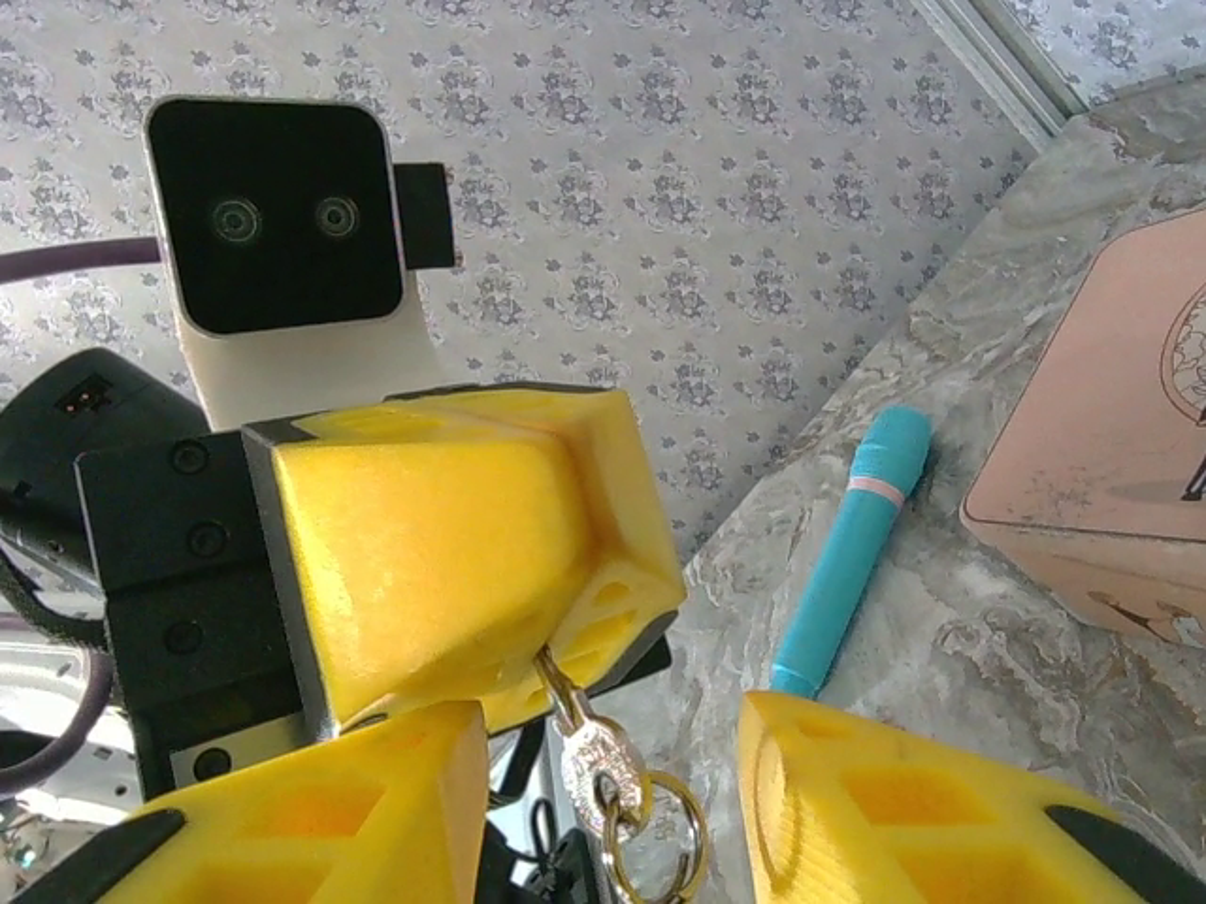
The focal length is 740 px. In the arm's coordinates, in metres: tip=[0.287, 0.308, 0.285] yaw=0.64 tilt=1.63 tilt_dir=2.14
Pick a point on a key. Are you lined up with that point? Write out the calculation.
Key: at (602, 765)
Spot straight below the gripper: (613, 731)
Offset right in the image ≈ 0.000 m
Offset up in the image ≈ -0.007 m
Image right, in the arm's axes = (cos(yaw), sin(yaw)) = (cos(0.64), sin(0.64)) = (0.802, 0.597)
Image up, in the arm's axes = (-sin(yaw), cos(yaw)) = (-0.597, 0.802)
Move = offset right · image right + offset up · image up = 0.000 · (0.802, 0.597) + (-0.007) · (-0.597, 0.802) = (0.004, -0.006) m
Target = tip + move = (0.287, 0.308) + (0.004, -0.006) = (0.291, 0.302) m
Distance to move = √(0.004² + (-0.006)²) = 0.007 m
Lined up (within 0.02 m)? 0.007 < 0.02, so yes
